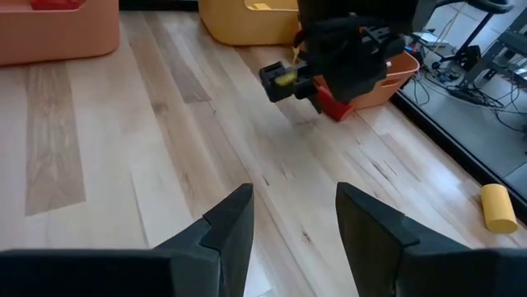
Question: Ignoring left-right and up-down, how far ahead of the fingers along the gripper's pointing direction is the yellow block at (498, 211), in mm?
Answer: 188mm

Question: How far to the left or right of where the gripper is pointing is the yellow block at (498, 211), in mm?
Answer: right: 278mm

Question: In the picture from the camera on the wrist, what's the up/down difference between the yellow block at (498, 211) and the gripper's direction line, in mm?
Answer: down: 134mm

